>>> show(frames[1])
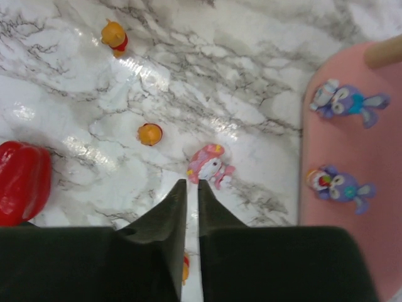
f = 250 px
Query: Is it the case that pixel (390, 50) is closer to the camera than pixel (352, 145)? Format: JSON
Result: {"estimate": true}
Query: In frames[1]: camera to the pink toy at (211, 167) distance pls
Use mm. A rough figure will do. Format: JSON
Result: {"estimate_mm": 322}
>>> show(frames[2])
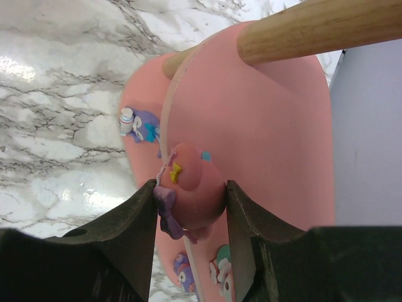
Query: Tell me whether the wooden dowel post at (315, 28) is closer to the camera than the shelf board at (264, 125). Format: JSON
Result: {"estimate": true}
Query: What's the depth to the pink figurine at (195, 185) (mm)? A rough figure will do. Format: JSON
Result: {"estimate_mm": 126}
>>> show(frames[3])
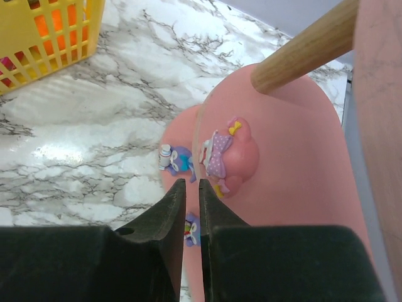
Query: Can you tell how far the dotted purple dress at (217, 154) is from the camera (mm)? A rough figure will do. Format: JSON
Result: {"estimate_mm": 169}
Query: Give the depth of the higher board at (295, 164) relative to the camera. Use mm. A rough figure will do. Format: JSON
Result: {"estimate_mm": 252}
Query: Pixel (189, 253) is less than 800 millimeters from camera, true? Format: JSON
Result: {"estimate": true}
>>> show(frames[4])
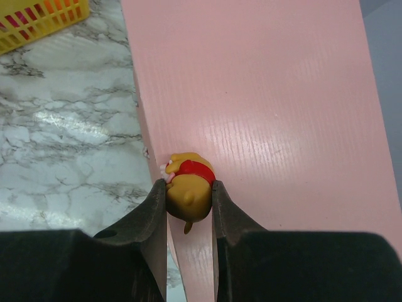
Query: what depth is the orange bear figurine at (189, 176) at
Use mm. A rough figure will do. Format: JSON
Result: {"estimate_mm": 132}
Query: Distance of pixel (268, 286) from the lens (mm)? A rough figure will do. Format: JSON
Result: {"estimate_mm": 37}
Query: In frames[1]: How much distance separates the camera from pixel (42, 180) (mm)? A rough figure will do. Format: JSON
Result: {"estimate_mm": 296}
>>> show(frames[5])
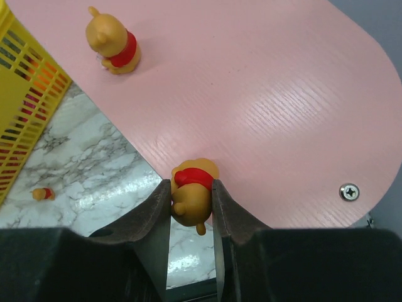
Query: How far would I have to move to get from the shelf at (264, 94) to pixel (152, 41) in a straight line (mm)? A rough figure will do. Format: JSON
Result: {"estimate_mm": 98}
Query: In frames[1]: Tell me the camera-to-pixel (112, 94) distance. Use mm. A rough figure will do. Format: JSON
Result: {"estimate_mm": 321}
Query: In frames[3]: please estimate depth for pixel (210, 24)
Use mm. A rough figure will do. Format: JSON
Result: {"estimate_mm": 454}
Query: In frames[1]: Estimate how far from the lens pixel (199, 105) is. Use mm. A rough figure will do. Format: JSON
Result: {"estimate_mm": 336}
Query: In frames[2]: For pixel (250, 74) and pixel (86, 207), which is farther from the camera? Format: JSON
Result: {"estimate": "pixel (86, 207)"}
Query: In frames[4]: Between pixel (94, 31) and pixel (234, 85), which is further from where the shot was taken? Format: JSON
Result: {"estimate": "pixel (94, 31)"}
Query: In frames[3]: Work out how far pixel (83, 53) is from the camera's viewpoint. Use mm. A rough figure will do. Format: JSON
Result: {"estimate_mm": 345}
